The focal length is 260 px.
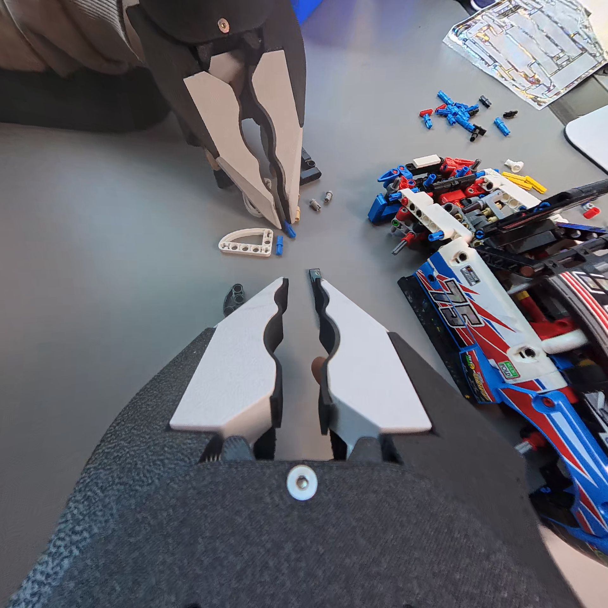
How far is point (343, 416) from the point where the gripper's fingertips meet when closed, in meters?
0.095

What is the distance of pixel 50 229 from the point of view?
0.616ft

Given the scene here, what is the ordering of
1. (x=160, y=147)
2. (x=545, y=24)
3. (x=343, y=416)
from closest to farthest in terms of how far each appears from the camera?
1. (x=343, y=416)
2. (x=160, y=147)
3. (x=545, y=24)

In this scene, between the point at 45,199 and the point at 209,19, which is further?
the point at 45,199

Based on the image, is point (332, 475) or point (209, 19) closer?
point (332, 475)

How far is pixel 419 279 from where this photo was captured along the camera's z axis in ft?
0.630

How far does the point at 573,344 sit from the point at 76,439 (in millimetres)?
266

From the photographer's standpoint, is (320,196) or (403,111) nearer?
(320,196)

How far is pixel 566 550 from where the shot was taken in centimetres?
14.4

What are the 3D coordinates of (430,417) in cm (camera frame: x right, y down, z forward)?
(3.2, 2.9, 6.5)

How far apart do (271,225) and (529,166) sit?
282 mm

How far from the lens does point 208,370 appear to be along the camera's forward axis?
0.256ft

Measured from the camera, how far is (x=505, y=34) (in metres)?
0.336

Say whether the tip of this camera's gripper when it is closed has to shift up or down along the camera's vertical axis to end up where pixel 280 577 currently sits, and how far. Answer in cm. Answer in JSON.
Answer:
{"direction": "down", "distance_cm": 5.6}

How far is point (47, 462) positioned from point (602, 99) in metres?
0.661

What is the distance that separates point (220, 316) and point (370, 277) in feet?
0.380

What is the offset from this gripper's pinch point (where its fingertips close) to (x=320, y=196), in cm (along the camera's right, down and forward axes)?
(1.5, -8.1, 7.3)

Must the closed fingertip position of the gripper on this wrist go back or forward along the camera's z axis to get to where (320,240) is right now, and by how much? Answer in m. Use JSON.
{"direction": "forward", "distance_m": 0.055}

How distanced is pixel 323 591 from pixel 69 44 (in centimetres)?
34.1

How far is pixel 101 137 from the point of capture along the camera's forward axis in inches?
8.85

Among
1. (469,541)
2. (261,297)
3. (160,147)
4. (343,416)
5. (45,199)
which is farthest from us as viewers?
(160,147)

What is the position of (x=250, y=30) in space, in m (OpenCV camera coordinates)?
(-0.031, -0.156, 0.145)

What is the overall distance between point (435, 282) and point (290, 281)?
10.3 cm

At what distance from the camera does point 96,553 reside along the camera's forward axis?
0.041 metres

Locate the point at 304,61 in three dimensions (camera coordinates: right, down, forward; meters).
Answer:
(0.000, -0.153, 0.161)

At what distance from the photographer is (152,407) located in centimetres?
6.8

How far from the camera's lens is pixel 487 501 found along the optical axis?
0.051 meters
